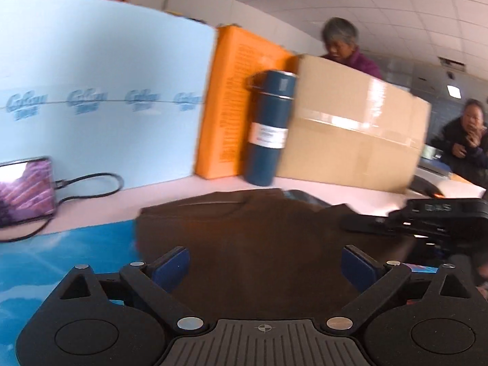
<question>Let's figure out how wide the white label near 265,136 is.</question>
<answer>The width across the white label near 265,136 works out to 40 mm.</answer>
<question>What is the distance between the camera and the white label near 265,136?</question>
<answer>The white label near 265,136 sits 467 mm from the camera.</answer>
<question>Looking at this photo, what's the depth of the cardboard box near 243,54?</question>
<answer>The distance from the camera to the cardboard box near 243,54 is 424 mm.</answer>
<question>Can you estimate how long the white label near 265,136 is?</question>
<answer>In the real world, the longest dimension of the white label near 265,136 is about 70 mm.</answer>
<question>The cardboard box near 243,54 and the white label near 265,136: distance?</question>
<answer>The distance of the cardboard box near 243,54 from the white label near 265,136 is about 161 mm.</answer>
